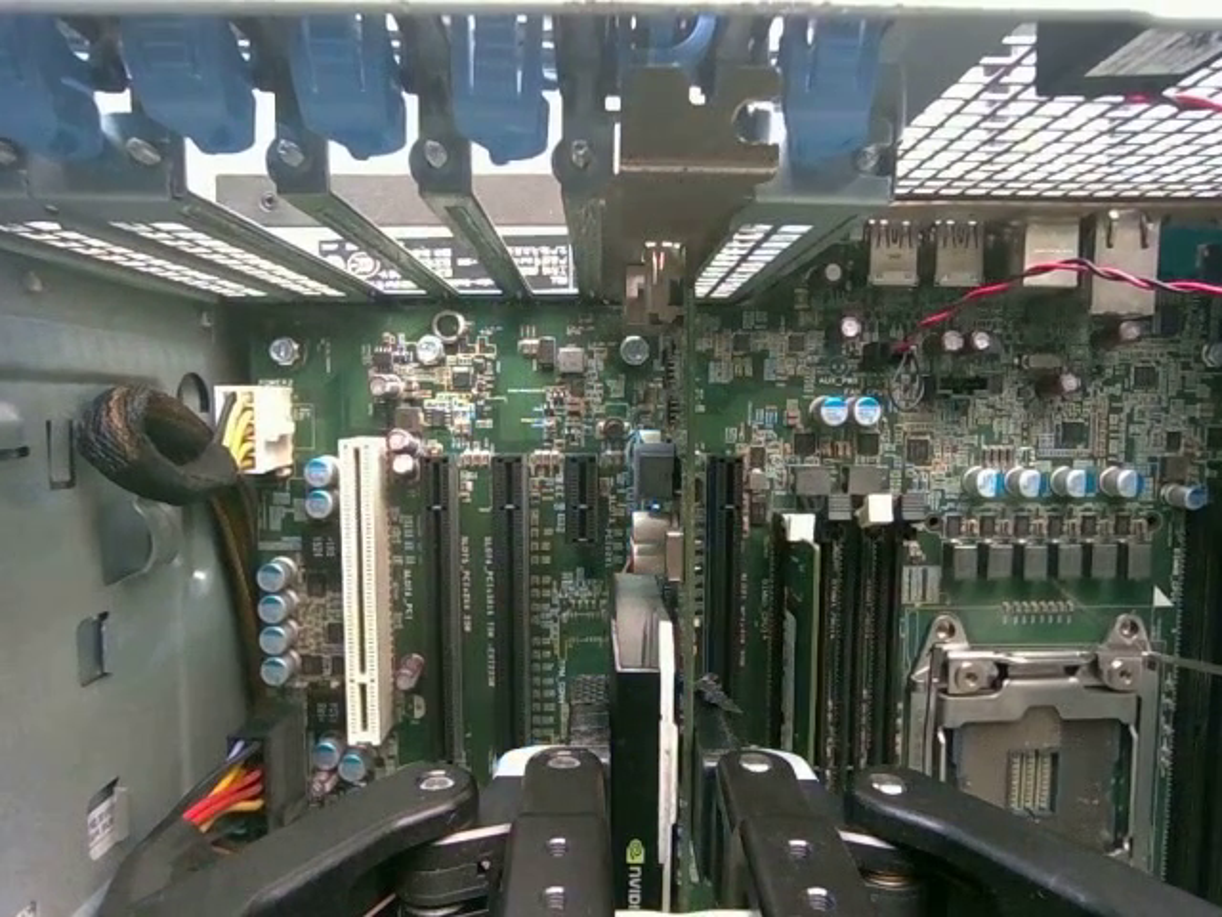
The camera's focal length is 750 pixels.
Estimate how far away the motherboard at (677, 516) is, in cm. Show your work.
Physical span ≈ 27.3 cm
Edge pixels: (259, 482), (1182, 558)
Span in the image = √((1182 − 259)² + (558 − 482)²) = 926 px
Depth = focal length × physical span / span in the image = 750 × 27.3 / 926 = 22.1 cm
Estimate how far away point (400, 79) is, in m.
0.097
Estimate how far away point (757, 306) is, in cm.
21.5
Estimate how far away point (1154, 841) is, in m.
0.228
